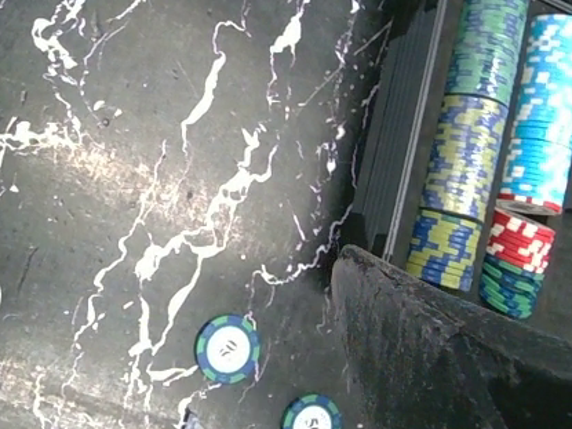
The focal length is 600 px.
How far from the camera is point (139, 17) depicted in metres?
0.32

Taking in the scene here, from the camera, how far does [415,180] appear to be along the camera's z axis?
1.154ft

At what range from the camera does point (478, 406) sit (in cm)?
9.0

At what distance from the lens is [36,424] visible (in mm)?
302

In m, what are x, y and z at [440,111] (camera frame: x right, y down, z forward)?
(0.085, -0.059, 0.360)

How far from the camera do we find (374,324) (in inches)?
5.09

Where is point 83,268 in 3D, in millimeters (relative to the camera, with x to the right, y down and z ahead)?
(-110, 30, 312)

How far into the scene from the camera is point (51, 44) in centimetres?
30.0

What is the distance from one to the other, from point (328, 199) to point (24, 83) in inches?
7.72

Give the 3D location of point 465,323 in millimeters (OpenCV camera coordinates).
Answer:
(27, 17, 100)

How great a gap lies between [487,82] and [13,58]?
26.0 centimetres

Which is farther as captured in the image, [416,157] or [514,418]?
[416,157]

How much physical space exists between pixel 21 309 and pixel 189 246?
10.0 cm

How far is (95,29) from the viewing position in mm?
312

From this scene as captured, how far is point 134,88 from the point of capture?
323 mm

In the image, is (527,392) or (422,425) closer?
(527,392)

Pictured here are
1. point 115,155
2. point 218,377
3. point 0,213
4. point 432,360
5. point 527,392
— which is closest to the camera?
point 527,392

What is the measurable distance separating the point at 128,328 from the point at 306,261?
11.7 centimetres

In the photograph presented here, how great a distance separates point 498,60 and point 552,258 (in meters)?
0.14

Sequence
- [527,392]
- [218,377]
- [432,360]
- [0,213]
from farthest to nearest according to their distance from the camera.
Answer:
[218,377], [0,213], [432,360], [527,392]

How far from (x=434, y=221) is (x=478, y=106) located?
0.07 m

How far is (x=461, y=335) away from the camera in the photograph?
9.5 centimetres

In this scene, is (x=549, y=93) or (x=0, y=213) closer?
(x=0, y=213)
